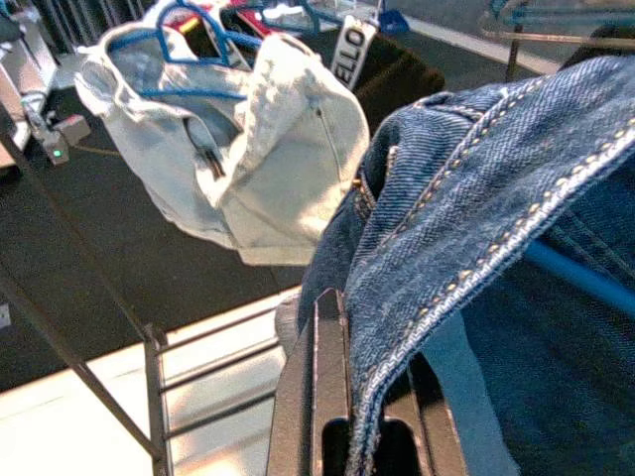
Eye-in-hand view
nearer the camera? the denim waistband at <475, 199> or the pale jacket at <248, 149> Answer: the denim waistband
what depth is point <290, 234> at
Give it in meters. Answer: around 0.464 m
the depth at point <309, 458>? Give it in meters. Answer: around 0.060 m
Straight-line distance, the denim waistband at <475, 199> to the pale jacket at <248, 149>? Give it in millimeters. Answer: around 338 mm
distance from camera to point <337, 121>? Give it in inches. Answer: around 15.0 in
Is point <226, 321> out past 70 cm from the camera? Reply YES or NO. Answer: YES
